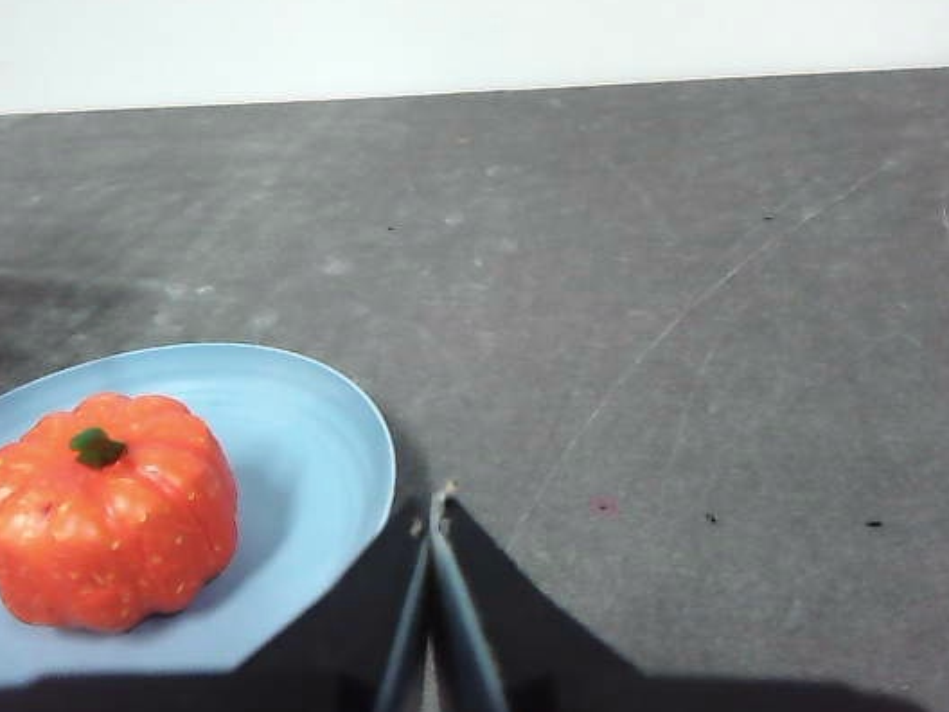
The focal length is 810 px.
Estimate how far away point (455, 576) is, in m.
0.100
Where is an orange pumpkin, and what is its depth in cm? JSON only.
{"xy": [106, 511], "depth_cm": 23.9}
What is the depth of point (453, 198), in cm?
54.2
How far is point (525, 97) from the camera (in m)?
0.713
